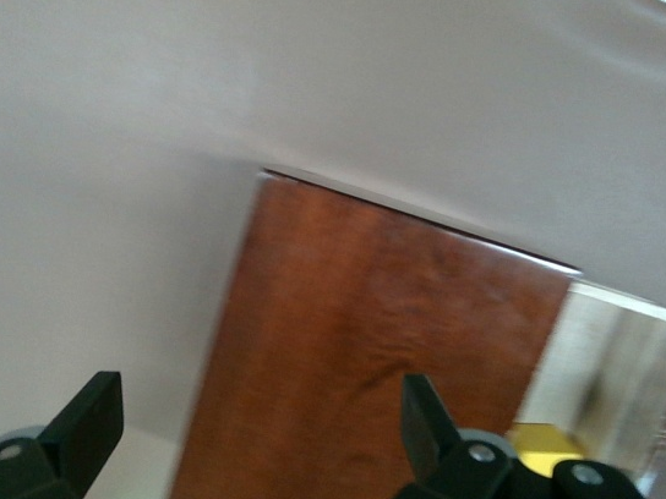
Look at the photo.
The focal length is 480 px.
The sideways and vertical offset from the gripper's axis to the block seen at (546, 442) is 25 centimetres right and 17 centimetres down.
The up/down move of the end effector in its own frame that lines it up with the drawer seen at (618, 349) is 8 centimetres down.
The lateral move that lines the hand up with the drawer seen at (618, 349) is 32 centimetres right.
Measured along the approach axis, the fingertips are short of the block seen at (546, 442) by 27 centimetres.
